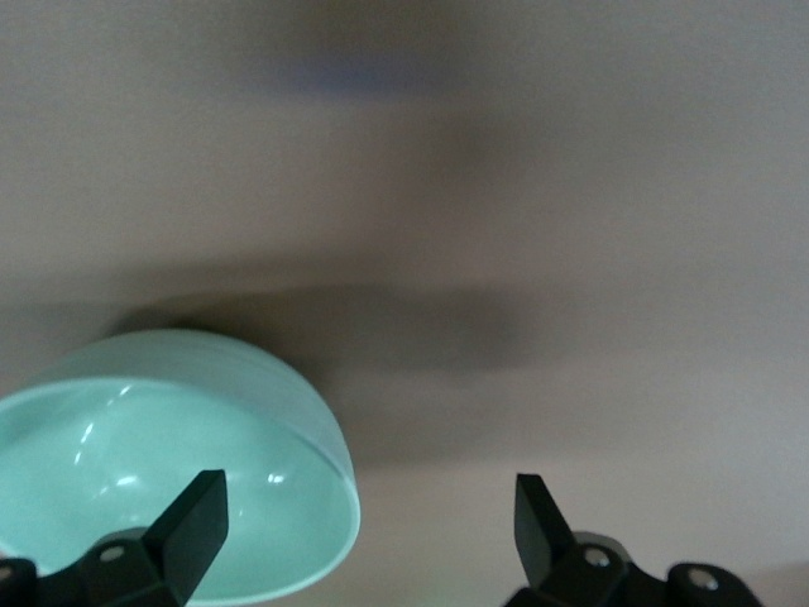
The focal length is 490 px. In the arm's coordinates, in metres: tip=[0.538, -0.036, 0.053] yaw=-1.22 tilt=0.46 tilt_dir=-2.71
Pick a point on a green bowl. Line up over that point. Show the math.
Green bowl: pixel (105, 436)
Going straight down, the gripper lands at: (375, 372)
Offset right in the image ≈ -0.114 m
Offset up in the image ≈ -0.017 m
Image right, in the arm's axes = (cos(yaw), sin(yaw)) = (cos(-1.22), sin(-1.22)) = (0.344, -0.939)
Image up, in the arm's axes = (-sin(yaw), cos(yaw)) = (0.939, 0.344)
Move = offset right · image right + offset up · image up = -0.114 · (0.344, -0.939) + (-0.017) · (0.939, 0.344) = (-0.055, 0.101) m
Goal = tip + move = (0.538, -0.036) + (-0.055, 0.101) = (0.483, 0.065) m
Distance to move = √((-0.055)² + 0.101²) = 0.115 m
Lined up already (within 0.02 m)? 0.115 ≥ 0.02, so no
